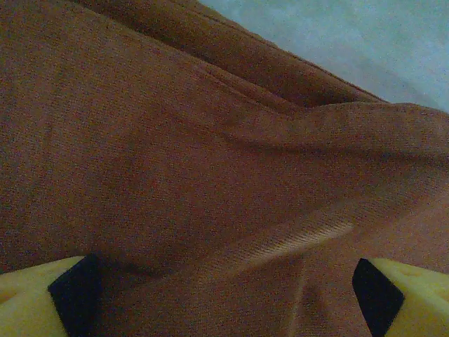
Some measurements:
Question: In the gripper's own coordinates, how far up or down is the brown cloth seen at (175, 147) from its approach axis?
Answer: up: 2.5 cm

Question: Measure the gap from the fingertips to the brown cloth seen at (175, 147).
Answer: 4.6 cm

